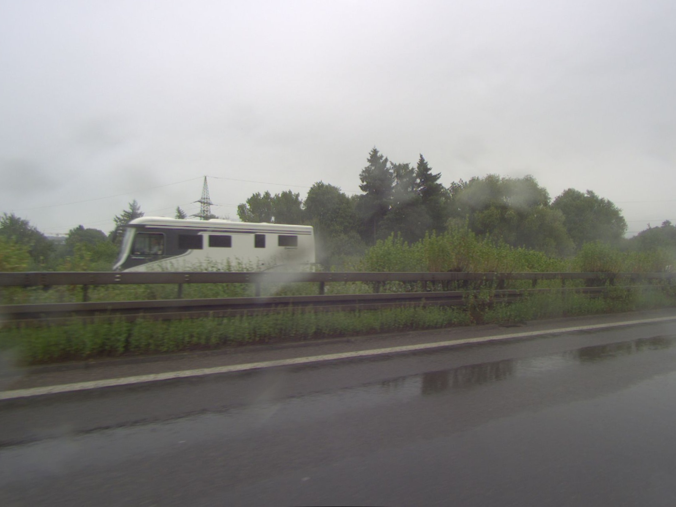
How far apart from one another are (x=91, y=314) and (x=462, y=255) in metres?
7.92

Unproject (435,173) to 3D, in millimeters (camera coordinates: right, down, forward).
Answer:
(15025, -11884, 64014)

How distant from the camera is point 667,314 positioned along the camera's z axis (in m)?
11.6

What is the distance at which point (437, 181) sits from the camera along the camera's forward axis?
206 ft

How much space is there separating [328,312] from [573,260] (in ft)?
31.2

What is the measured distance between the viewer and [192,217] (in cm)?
1864

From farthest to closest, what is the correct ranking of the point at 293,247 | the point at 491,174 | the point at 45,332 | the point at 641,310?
the point at 491,174, the point at 293,247, the point at 641,310, the point at 45,332

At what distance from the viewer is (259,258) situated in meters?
20.0

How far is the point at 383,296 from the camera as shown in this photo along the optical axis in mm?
8470

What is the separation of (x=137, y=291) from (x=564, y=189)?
267 feet

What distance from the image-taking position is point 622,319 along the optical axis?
10.5 meters

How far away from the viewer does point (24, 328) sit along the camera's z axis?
5.53 m

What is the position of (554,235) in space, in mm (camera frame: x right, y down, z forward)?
(30146, -2439, 57478)

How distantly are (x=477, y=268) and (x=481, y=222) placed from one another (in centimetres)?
4777

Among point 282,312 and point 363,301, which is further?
point 363,301

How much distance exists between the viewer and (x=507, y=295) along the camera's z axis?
1041cm

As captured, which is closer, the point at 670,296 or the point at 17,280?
the point at 17,280

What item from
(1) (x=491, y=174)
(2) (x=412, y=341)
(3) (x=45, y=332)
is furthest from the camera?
(1) (x=491, y=174)

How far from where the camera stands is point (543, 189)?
58032mm

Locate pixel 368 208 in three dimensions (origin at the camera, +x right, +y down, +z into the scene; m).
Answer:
(5.08, -7.18, 69.71)

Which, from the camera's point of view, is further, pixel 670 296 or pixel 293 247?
pixel 293 247

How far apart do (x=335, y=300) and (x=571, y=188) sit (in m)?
79.5

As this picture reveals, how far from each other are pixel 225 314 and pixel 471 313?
565cm
